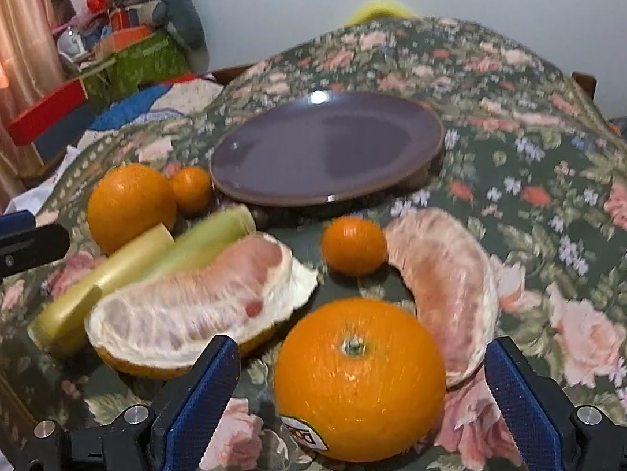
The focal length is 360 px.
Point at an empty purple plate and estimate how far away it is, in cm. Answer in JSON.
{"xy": [325, 148], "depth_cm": 28.8}
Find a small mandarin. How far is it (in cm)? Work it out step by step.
Position in the image: (355, 246)
Edges: (321, 247), (387, 247)
Size in the image = 387 - 321 = 66 px
Physical size: about 3.3 cm
Distance from the camera = focal length * physical size / size in the image = 360 * 3.3 / 66 = 18.0 cm
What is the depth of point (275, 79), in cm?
56.6
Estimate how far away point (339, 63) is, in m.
0.56
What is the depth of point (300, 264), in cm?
19.0
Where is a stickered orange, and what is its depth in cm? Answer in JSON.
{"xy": [359, 379], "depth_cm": 10.5}
